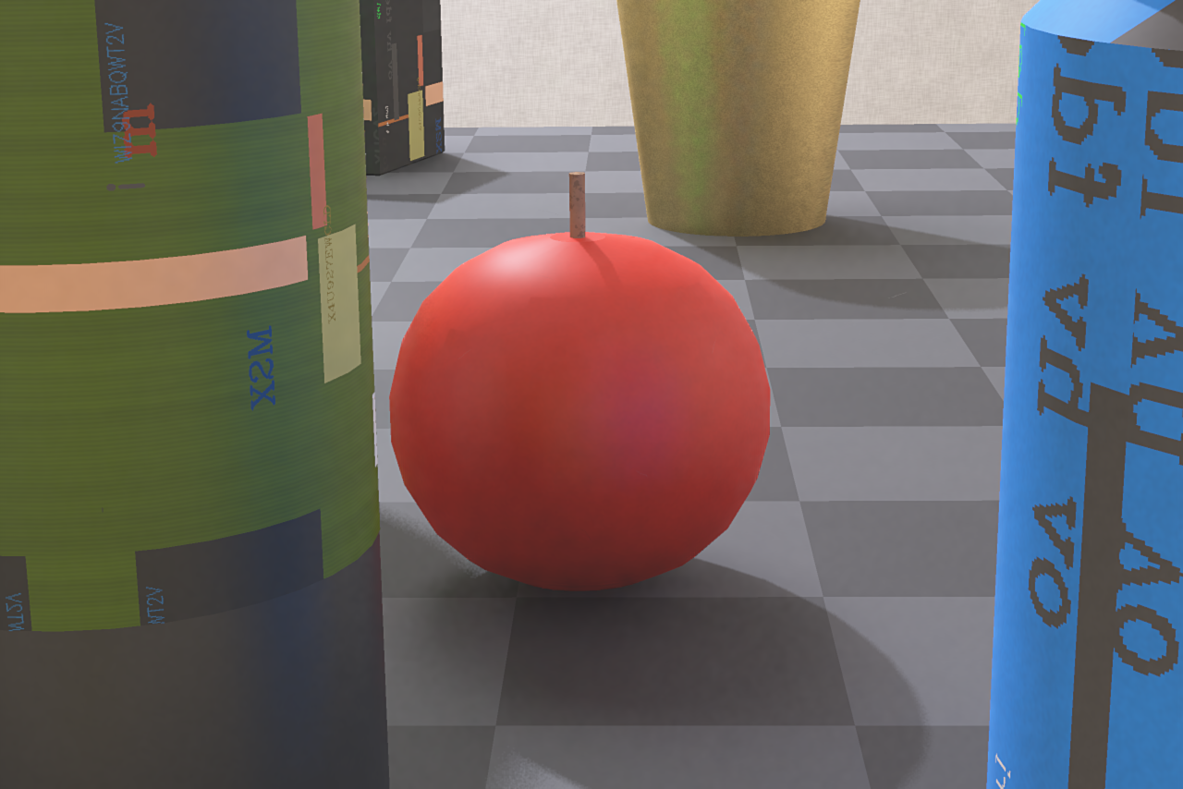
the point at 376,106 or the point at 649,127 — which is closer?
the point at 649,127

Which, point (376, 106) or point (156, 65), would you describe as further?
point (376, 106)

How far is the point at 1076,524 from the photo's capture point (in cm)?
18.1

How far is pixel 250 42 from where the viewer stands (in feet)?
0.651

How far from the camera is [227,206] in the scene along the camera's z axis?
0.200m

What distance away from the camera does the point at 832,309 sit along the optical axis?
524mm

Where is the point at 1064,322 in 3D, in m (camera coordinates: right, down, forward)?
(0.042, -0.006, 0.179)

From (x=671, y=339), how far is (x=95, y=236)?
123 millimetres

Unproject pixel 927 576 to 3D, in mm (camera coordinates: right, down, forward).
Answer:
(55, 30, 332)

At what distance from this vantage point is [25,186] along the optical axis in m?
0.193

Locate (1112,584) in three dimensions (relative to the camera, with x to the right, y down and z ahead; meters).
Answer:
(0.046, 0.017, 0.177)

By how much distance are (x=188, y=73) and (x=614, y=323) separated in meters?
0.116

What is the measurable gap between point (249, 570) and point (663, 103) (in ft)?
1.391

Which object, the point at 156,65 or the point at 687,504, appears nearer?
the point at 156,65

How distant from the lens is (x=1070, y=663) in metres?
0.184

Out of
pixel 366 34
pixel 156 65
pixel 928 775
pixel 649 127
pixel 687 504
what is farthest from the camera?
pixel 366 34

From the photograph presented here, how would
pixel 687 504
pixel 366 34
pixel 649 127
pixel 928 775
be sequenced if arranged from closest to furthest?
pixel 928 775 < pixel 687 504 < pixel 649 127 < pixel 366 34

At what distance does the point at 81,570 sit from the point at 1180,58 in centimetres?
11.6

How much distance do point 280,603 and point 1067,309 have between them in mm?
88

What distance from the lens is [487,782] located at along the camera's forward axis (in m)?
0.260

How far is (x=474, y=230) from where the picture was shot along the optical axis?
2.089 feet

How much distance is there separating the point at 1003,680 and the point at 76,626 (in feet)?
0.305

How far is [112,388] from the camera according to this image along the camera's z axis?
19.9 cm
